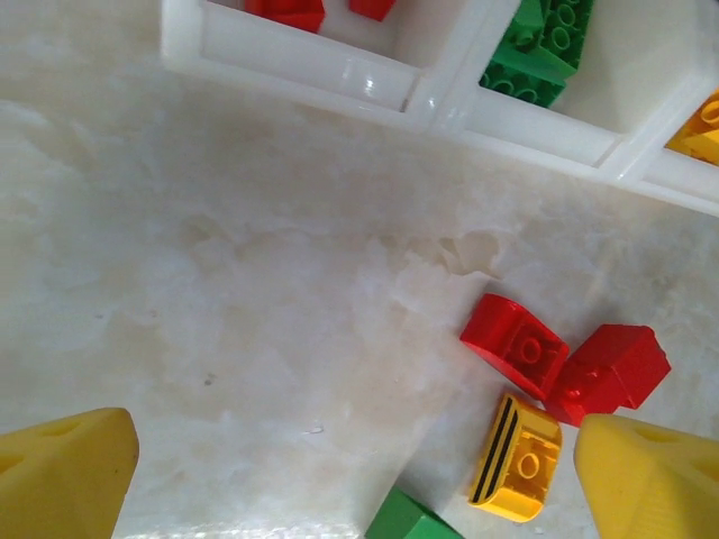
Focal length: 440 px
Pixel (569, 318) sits 276 millimetres from the camera.
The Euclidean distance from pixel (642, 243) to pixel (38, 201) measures 352 millimetres.
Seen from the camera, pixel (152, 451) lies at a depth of 190 millimetres.
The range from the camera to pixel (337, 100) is 195 millimetres.
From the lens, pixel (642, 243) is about 303 millimetres away.
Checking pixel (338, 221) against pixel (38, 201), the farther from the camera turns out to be pixel (338, 221).
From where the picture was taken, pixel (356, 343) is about 226 millimetres away.
